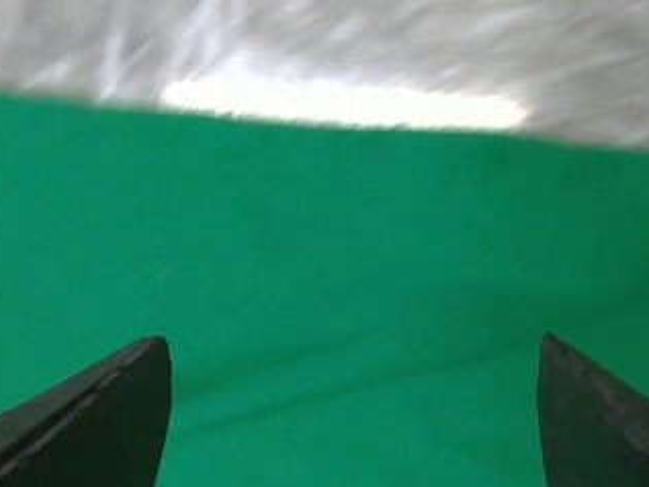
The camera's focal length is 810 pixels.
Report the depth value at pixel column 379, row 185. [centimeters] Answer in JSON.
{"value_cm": 23.0}

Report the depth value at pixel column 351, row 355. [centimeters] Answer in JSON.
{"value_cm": 24.1}

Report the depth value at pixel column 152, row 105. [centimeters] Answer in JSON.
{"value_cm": 25.9}

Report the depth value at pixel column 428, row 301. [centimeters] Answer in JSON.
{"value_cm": 22.9}

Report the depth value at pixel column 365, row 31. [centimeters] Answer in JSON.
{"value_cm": 22.7}

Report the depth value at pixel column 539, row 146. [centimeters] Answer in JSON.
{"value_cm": 21.0}

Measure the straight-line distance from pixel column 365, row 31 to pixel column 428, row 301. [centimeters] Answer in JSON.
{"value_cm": 7.8}

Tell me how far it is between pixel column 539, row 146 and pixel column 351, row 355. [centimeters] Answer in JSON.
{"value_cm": 8.3}

